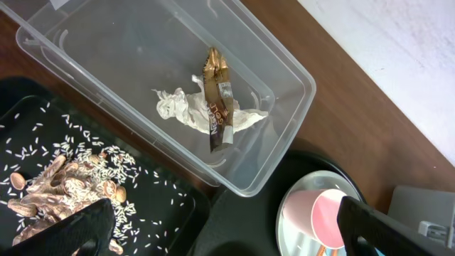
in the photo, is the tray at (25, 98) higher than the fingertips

Yes

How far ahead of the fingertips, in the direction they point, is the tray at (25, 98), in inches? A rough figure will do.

7 inches

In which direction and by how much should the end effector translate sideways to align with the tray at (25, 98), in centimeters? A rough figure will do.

Left: 24 centimeters

